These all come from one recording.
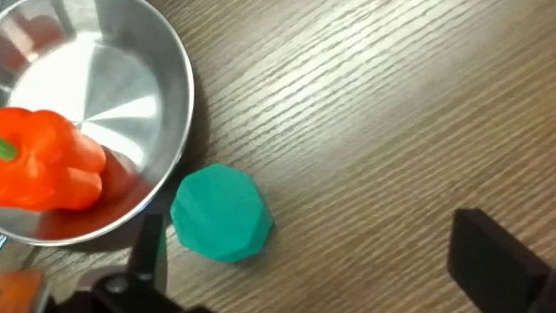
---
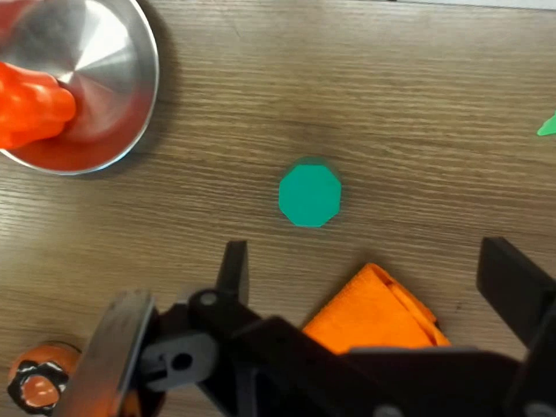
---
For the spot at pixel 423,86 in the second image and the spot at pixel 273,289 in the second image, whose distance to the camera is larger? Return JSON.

{"estimate": "spot at pixel 273,289 in the second image"}

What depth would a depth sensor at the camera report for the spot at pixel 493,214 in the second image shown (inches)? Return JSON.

{"estimate_in": 11.2}

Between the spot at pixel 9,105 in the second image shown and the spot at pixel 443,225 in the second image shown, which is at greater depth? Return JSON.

{"estimate": "spot at pixel 443,225 in the second image shown"}

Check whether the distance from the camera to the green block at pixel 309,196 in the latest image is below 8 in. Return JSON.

{"estimate": false}

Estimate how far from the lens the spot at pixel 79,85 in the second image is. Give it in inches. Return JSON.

{"estimate_in": 11.5}

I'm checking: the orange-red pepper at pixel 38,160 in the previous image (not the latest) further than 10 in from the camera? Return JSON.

{"estimate": false}

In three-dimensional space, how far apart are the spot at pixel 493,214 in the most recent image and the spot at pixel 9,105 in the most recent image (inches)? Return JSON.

{"estimate_in": 12.0}

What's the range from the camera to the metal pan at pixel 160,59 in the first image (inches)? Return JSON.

{"estimate_in": 10.5}

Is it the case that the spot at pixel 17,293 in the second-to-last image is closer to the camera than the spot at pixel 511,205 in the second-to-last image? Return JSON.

{"estimate": true}

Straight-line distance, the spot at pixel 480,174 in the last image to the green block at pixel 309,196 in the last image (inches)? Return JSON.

{"estimate_in": 4.5}

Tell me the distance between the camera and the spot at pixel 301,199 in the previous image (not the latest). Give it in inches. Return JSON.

{"estimate_in": 9.9}

